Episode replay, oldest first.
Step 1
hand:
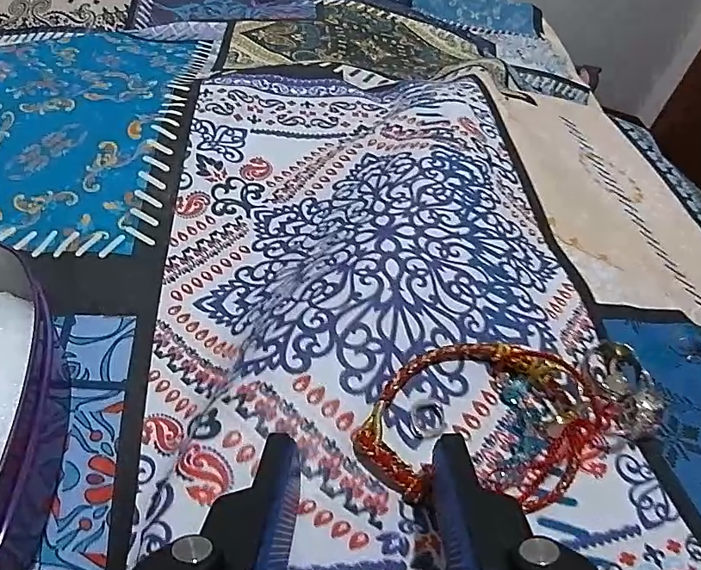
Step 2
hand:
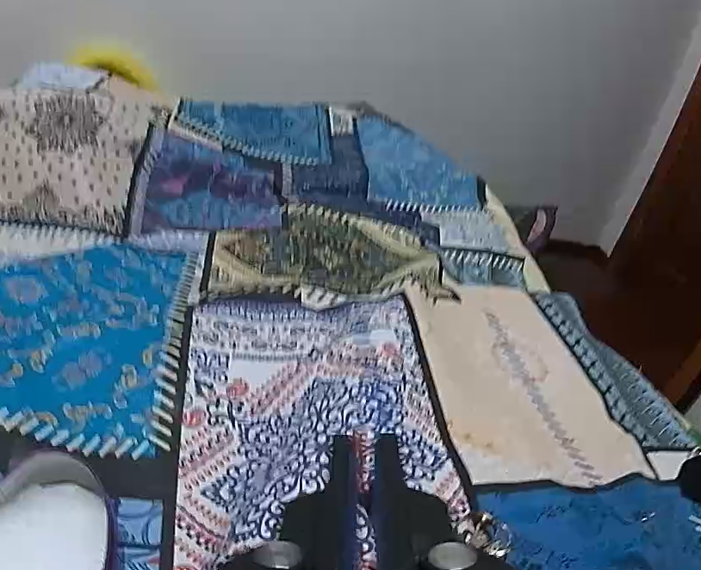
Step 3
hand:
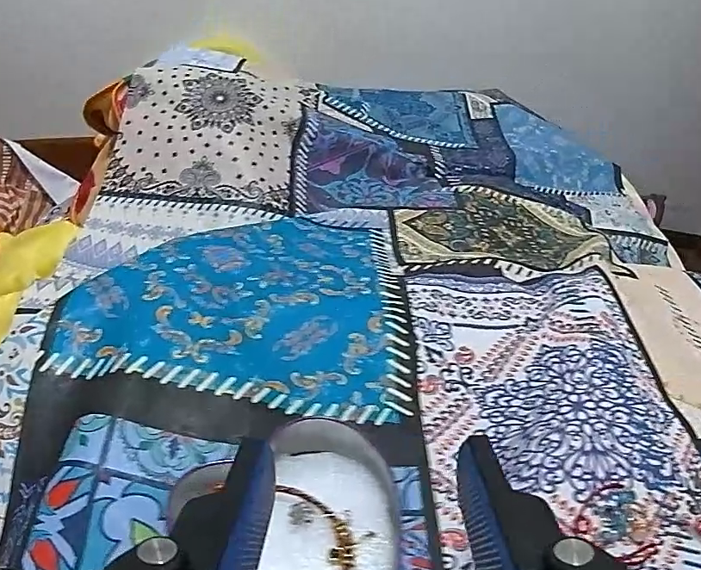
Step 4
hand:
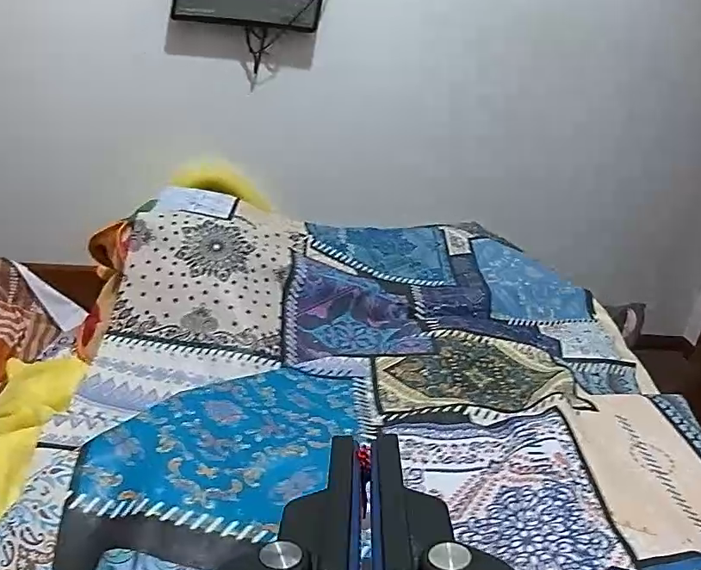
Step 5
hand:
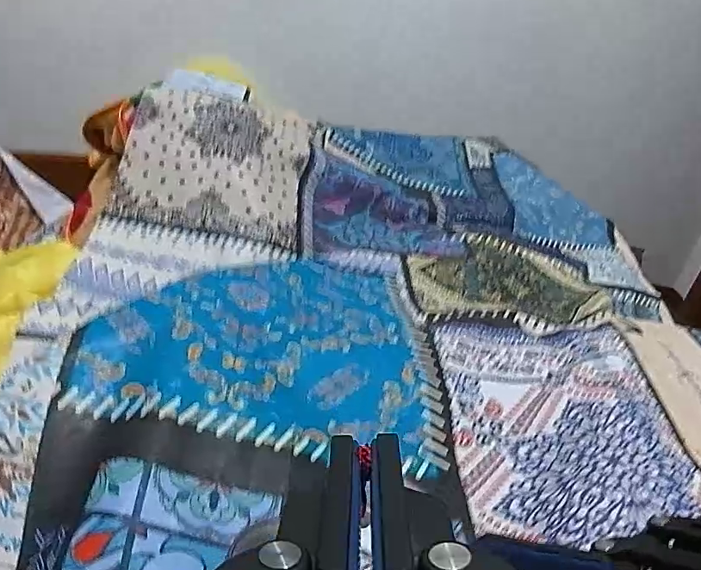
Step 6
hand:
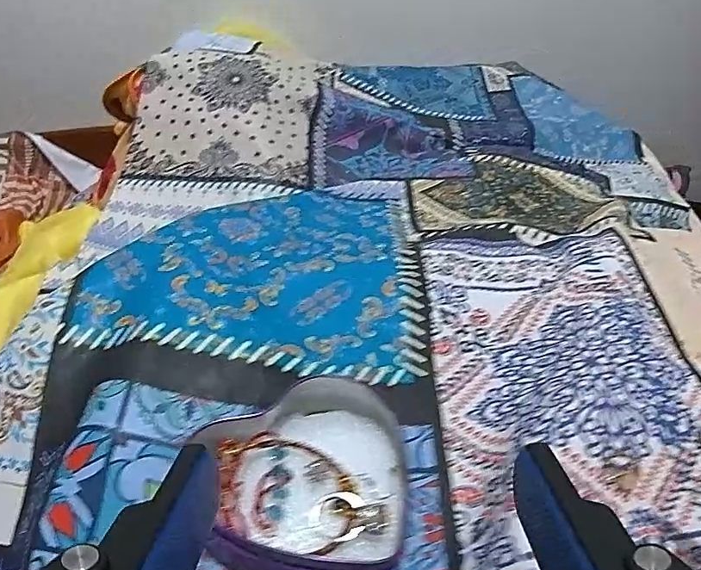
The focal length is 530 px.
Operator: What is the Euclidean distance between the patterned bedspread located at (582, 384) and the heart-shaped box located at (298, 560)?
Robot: 6.4 in
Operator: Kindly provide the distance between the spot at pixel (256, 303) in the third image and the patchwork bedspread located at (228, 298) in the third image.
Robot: 0.7 in
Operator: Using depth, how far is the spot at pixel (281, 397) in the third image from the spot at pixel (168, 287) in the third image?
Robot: 4.0 in
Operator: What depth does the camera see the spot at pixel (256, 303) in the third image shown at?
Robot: 13.4 in
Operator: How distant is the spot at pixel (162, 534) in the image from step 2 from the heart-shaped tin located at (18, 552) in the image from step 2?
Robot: 3.1 in
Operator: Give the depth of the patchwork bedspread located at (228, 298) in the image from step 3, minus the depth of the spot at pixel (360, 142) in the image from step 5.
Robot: -17.5 in
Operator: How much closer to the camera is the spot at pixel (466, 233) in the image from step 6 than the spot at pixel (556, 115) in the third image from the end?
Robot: 46.1 in
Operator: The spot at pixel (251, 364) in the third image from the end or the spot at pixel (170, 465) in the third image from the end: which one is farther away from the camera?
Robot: the spot at pixel (251, 364) in the third image from the end
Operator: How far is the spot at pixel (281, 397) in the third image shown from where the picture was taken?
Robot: 11.3 in
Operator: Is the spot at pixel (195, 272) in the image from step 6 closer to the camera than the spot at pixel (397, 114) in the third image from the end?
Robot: yes
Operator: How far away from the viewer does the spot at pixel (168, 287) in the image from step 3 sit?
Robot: 12.5 in
